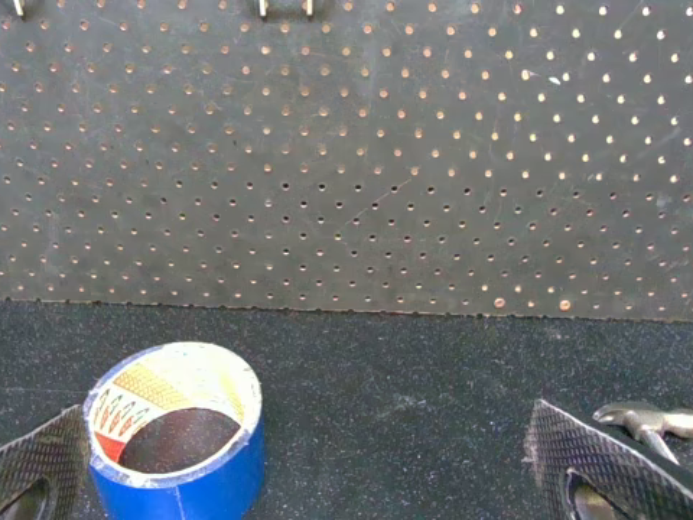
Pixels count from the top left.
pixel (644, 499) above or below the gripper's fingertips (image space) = below
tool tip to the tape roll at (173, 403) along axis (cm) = 14
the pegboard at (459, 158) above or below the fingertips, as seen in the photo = above
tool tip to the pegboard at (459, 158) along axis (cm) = 24
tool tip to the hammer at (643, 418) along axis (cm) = 13
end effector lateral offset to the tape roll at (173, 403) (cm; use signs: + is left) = +9
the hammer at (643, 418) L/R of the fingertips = right
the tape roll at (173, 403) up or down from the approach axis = down
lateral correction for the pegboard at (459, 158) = right
